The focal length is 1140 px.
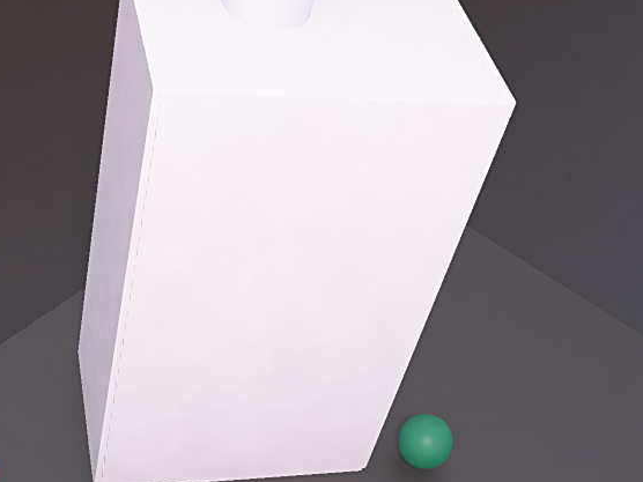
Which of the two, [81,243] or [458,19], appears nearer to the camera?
[458,19]

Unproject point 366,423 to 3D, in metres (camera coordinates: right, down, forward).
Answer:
(0.051, 0.211, 1.319)

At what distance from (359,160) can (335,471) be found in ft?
1.624

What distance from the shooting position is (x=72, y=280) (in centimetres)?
251.9

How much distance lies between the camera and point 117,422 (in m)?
1.208

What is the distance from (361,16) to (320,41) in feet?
0.222

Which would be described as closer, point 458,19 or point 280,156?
point 280,156

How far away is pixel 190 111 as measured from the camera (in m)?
0.941

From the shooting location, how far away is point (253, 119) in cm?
96.3

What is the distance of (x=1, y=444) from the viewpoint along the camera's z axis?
1302mm

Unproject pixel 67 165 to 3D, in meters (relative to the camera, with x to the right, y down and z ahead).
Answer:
(-0.621, -0.184, 2.791)

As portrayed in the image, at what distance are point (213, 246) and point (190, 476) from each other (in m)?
0.370

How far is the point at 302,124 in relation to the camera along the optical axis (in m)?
0.979

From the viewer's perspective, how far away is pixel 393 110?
992mm

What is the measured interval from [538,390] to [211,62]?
787 millimetres

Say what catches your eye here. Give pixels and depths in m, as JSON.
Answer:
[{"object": "ball", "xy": [425, 440], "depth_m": 1.366}]

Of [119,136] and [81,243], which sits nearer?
[119,136]

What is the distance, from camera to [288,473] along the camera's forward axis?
135.3cm
